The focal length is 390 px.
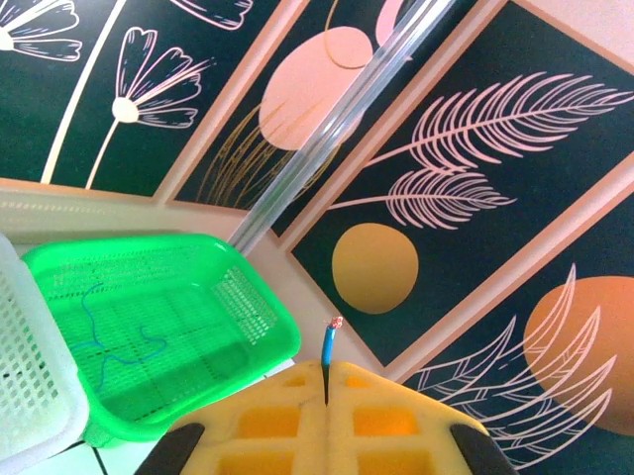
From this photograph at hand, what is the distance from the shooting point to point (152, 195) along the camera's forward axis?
2.114ft

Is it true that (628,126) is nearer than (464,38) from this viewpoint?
Yes

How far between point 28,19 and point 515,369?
2.563 feet

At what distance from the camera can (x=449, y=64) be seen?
0.691m

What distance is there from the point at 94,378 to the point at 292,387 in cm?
49.6

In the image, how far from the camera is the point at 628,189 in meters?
0.564

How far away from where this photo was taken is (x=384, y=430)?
0.241 feet

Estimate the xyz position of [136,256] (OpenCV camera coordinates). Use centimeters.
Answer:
(-26.1, 2.5, 56.8)

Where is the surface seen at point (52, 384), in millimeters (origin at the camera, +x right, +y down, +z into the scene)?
(-240, 132, 354)

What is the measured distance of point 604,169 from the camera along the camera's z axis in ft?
1.897

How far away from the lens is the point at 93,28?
1.340 ft

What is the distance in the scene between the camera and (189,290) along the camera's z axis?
0.703 meters

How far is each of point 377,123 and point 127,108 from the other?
45.0 centimetres

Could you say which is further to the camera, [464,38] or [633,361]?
[464,38]

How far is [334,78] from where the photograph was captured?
708mm

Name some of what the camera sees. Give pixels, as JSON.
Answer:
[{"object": "blue wire", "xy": [95, 338]}]
